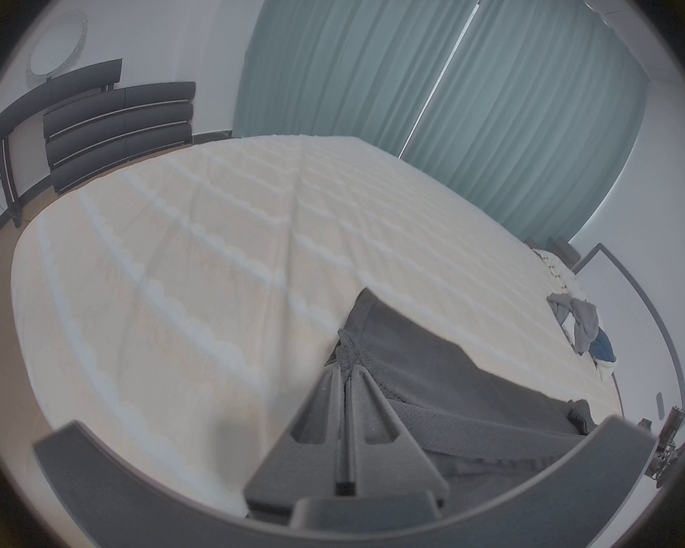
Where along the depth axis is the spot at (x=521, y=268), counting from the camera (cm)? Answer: 55.1 cm.
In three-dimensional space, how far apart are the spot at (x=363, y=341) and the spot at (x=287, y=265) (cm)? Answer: 10.1 cm.
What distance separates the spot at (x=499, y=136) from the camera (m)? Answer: 0.913 m.
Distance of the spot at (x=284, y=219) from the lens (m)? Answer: 0.234 m.
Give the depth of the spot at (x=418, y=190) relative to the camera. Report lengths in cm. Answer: 62.8 cm.
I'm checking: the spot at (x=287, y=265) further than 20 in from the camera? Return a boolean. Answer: False
